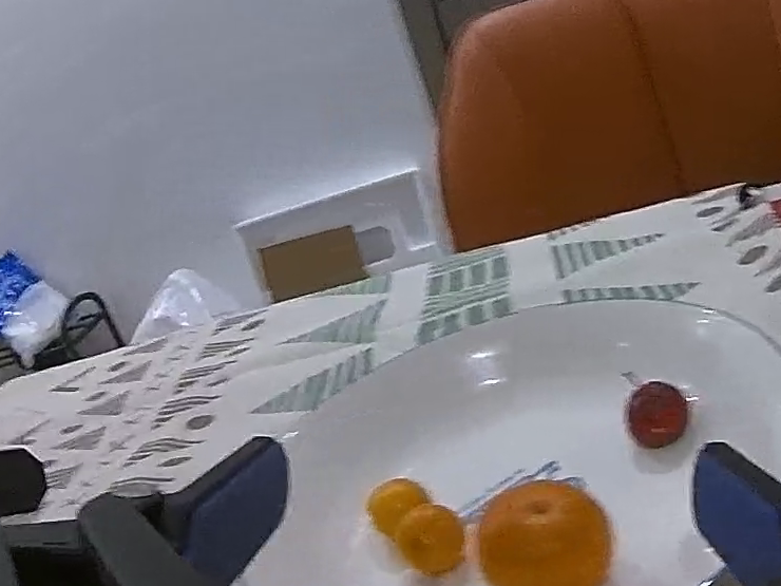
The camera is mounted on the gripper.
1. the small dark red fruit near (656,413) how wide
approx. 2.5 cm
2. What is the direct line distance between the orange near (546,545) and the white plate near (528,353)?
approx. 13.5 cm
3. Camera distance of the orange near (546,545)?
approx. 22.2 cm
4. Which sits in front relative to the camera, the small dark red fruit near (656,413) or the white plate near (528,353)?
the small dark red fruit
